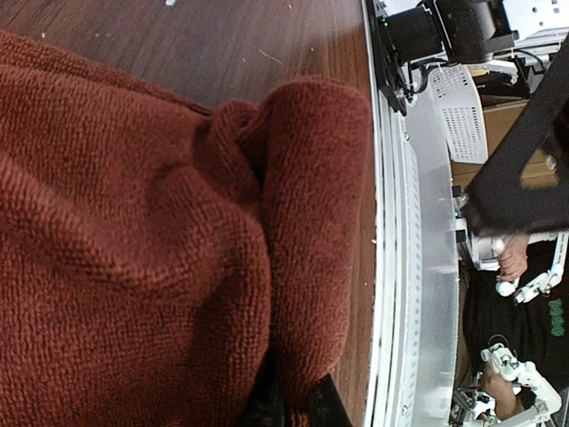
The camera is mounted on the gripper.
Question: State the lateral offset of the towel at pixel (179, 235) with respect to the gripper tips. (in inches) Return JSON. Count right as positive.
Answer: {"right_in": -1.1}

